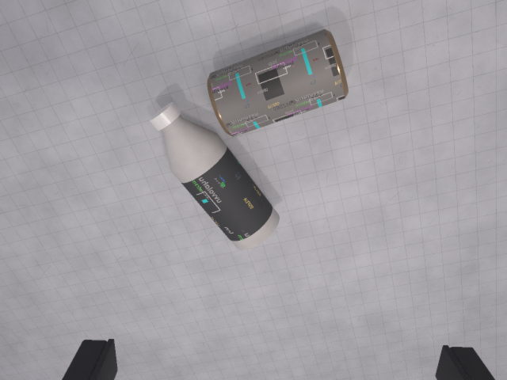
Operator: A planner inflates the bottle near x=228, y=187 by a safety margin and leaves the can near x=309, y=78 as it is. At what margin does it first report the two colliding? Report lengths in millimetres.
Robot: 14
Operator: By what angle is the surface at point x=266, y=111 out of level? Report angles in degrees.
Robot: 20
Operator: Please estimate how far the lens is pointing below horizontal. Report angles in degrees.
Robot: 61
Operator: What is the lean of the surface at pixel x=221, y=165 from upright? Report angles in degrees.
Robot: 42
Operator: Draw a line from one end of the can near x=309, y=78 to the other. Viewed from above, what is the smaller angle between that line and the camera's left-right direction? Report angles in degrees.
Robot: 21
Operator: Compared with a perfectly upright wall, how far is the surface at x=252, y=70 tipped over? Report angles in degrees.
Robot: 39
